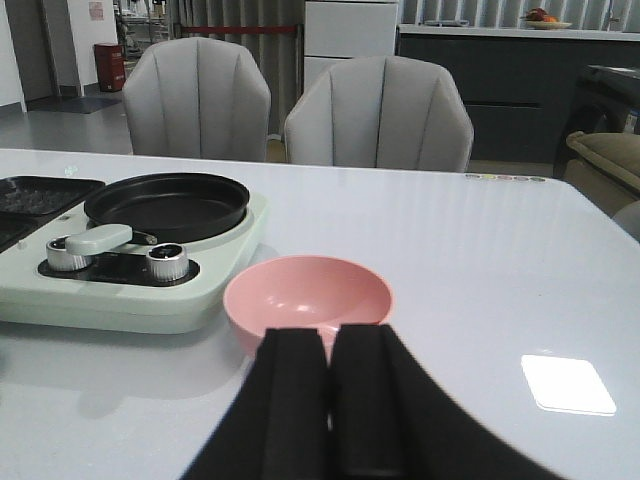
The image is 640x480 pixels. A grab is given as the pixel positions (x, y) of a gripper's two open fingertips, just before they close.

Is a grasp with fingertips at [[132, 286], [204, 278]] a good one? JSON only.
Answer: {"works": false, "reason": "misses"}

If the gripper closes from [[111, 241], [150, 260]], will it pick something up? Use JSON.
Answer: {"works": false, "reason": "misses"}

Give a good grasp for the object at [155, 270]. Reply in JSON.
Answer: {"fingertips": [[132, 272], [200, 264]]}

